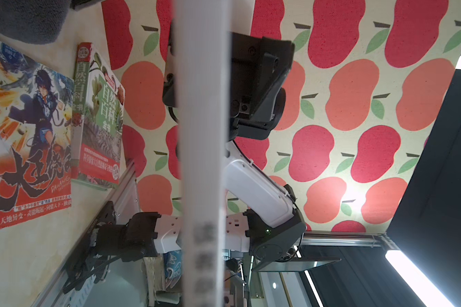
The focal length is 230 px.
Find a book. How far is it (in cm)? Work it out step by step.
Location: (21, 125)
Edges: (20, 222), (24, 55)
Apparent span = √((24 - 20)² + (222 - 55)²) = 167 px
Actual span ≈ 20.3 cm
Depth = focal length · actual span / apparent span = 230 · 20.3 / 167 = 28.0 cm
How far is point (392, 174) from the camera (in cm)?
75.5
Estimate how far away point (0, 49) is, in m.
0.267
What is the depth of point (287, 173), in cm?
77.1
